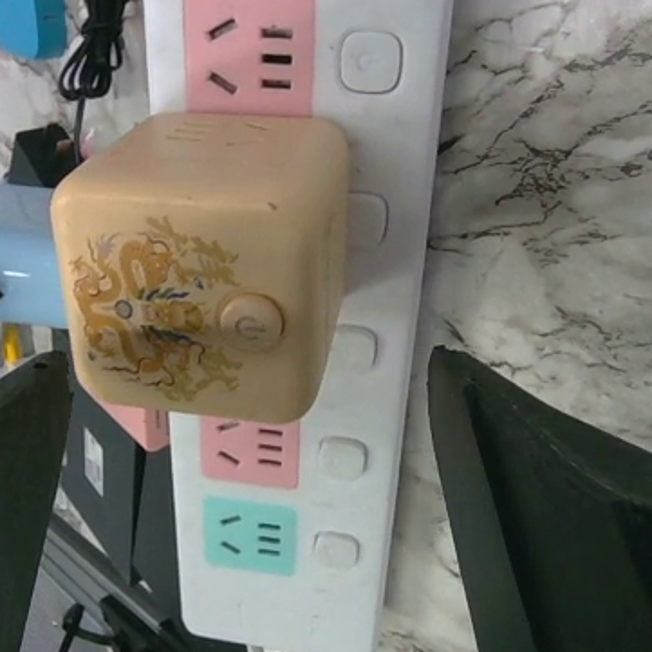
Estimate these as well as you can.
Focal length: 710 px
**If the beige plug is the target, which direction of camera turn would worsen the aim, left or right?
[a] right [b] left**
[a] right

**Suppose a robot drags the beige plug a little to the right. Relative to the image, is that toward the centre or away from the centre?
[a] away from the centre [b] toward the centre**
[b] toward the centre

